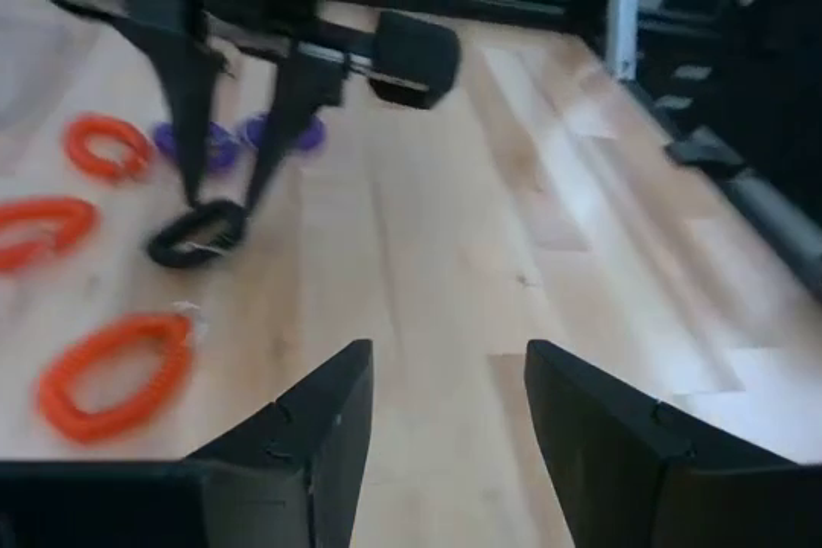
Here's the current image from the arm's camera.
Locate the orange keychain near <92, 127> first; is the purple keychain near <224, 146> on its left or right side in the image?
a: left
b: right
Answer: b
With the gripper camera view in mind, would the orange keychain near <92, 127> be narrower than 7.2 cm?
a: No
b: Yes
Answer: b
